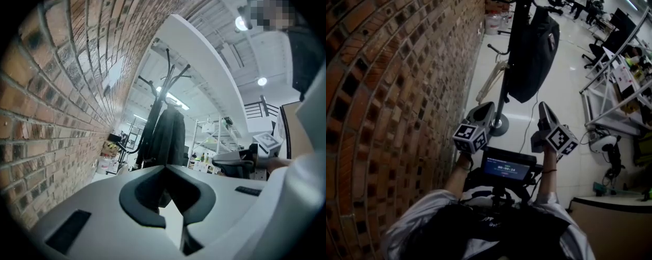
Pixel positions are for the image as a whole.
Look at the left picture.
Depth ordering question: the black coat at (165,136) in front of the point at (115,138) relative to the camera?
Yes.
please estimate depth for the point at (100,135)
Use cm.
About 112.5cm from the camera.
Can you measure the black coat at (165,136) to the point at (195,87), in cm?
They're about 195.4cm apart.
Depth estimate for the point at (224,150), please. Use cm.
Somewhere near 193.7cm.
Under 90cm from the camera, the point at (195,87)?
No.
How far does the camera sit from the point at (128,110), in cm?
Roughly 381.7cm.
